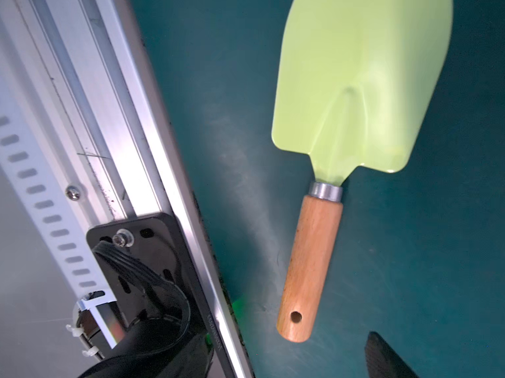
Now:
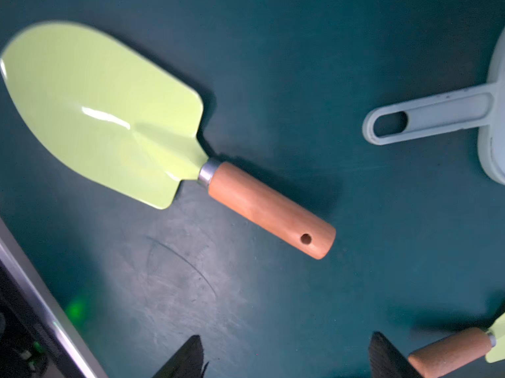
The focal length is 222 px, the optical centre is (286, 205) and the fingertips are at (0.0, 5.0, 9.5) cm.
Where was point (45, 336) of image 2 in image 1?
[213, 328]
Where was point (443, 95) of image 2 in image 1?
out of view
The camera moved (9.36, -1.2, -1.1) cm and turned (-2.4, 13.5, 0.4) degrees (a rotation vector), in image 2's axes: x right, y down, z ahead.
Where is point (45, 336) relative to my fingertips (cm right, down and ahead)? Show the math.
In image 1: (213, 328)
Lens distortion: small
Without the rotation = (213, 328) rotated by (2.4, -13.5, -0.4) degrees = (153, 330)
Disparity in x = 153 - 45 = 108 px
Pixels from centre = 153 - 286 = -133 px
Depth = (focal length * move right - pixels from centre * move ahead) / disparity = (222 * 9.36 - (-133) * (-1.1)) / 108 = (2077.92 - 146.3) / 108 = 1931.62 / 108 = 17.9 cm
Right of the camera: about -19.6 cm
Down from the camera: about 9.9 cm
Offset = (right, down, depth) - fingertips = (-19.6, 9.9, 17.9) - (0.0, 5.0, 9.5) = (-19.6, 4.9, 8.4) cm
Would the fingertips close on that exact spot? no
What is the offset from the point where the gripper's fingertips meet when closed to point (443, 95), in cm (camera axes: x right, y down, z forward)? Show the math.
In image 1: out of view, so can't triangulate
Estimated depth: about 13.1 cm
Right of the camera: about 9.3 cm
Down from the camera: about -6.1 cm
Offset = (right, down, depth) - fingertips = (9.3, -6.1, 13.1) - (0.0, 5.0, 9.5) = (9.3, -11.1, 3.6) cm
Would the fingertips close on that exact spot? no
